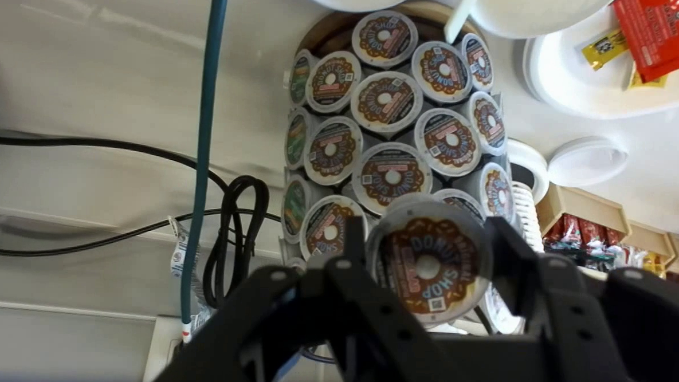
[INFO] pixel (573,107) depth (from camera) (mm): 434
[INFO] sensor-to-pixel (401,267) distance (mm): 156
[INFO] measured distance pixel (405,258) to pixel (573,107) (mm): 371
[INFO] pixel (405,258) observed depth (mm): 156
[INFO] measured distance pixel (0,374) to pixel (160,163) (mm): 281
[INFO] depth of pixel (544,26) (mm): 242
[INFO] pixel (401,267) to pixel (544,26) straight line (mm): 178
